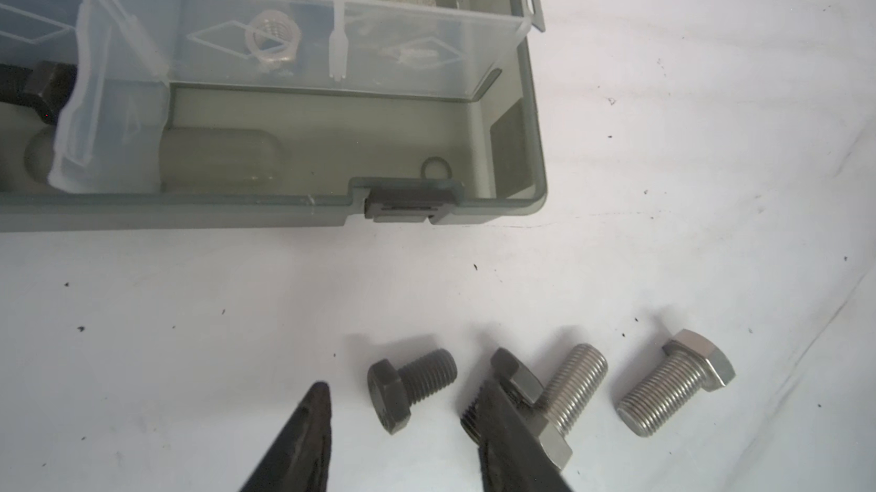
Should the gripper head left in the camera's view if it wants to get sideways closer to the silver screw at pixel <697, 369>?
=> no
From which side should air be blown at the grey organiser box at pixel <272, 154> to move it away from the photo's middle, left or right?
=> right
Suppose the silver screw at pixel <697, 369> is dragged straight away from the black hex screw at pixel <399, 386>. Which way does it move in the camera's view, left or right?
=> right
